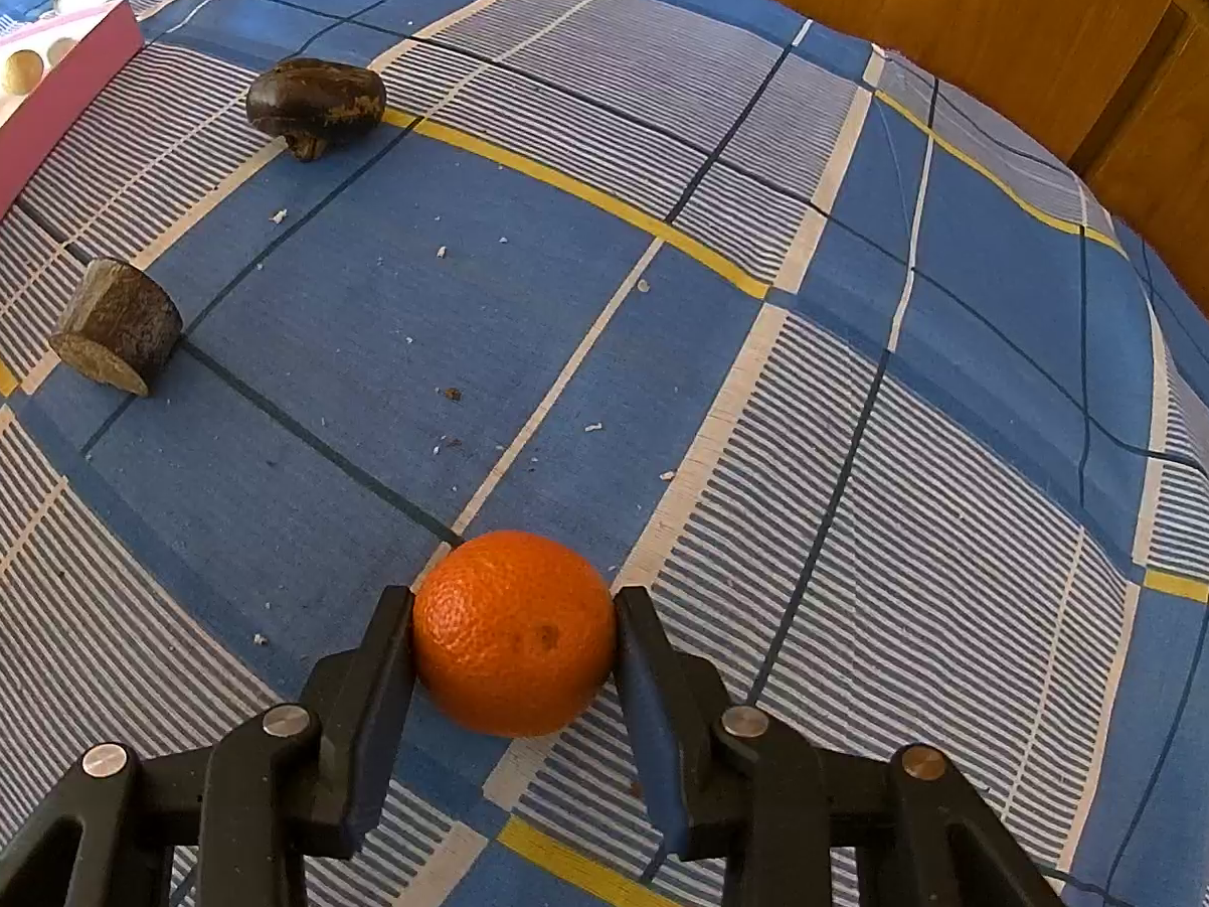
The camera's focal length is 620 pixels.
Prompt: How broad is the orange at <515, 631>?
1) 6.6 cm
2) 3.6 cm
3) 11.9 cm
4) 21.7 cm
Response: 2

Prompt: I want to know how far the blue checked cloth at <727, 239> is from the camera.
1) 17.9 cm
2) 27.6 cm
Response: 1

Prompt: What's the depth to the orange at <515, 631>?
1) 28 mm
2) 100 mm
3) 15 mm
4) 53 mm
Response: 2

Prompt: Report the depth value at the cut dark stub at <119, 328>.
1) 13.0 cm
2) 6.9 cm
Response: 1

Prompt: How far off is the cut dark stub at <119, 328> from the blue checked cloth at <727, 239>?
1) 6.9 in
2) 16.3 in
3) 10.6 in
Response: 1

